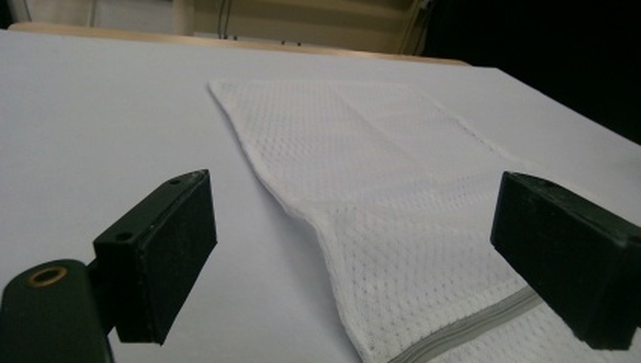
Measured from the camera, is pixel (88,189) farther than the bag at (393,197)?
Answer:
No
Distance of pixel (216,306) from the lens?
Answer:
Approx. 16.9 centimeters
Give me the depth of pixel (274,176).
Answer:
Approx. 25.6 centimeters
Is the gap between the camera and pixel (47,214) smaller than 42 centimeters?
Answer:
Yes
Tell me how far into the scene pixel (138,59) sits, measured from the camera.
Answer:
Approx. 36.8 centimeters
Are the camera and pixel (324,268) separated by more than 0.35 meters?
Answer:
No
